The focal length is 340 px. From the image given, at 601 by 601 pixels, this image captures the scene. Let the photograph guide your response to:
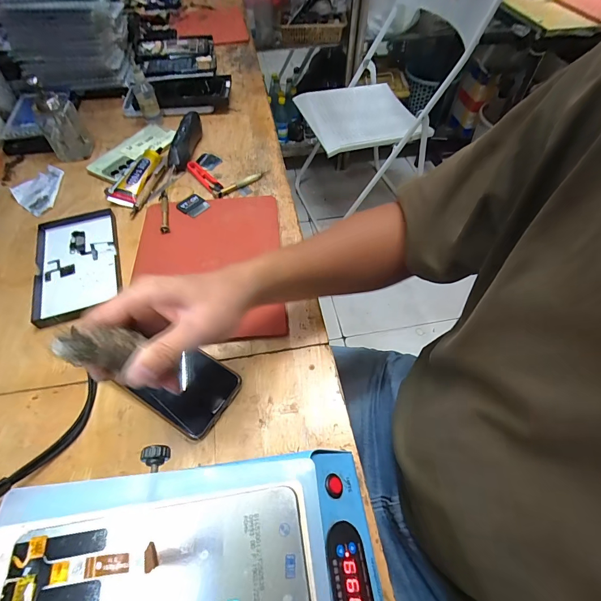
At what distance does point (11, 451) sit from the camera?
339mm

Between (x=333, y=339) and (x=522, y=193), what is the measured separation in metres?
0.969

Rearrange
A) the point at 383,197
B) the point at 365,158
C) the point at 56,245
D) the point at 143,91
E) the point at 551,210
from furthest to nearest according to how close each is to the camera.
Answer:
the point at 365,158, the point at 383,197, the point at 143,91, the point at 56,245, the point at 551,210

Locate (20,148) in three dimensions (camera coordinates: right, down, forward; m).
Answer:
(-0.472, -0.256, 0.580)

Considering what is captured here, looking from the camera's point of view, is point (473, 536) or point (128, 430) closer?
point (473, 536)

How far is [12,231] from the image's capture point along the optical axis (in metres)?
0.499

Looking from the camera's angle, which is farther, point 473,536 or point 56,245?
point 56,245

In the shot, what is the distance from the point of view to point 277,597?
177 millimetres

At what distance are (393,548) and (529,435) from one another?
318mm

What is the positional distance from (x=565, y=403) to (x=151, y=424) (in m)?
0.356

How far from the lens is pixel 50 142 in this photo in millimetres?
566

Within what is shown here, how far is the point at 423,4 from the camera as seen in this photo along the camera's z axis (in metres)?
0.849

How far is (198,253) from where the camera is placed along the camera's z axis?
1.564ft

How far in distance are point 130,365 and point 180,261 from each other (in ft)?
0.822

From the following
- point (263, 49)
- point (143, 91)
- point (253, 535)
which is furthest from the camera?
point (263, 49)

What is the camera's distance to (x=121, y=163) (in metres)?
0.566

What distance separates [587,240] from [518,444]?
0.492 ft

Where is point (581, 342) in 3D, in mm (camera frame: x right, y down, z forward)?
(168, 25, 205)

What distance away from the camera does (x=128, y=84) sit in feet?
2.237

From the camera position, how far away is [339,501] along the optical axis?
10.64 inches

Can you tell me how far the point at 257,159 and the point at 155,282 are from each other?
404 millimetres

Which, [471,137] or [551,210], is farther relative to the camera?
[471,137]

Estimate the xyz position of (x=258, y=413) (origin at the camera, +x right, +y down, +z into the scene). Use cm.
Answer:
(-4.4, 12.0, 36.5)
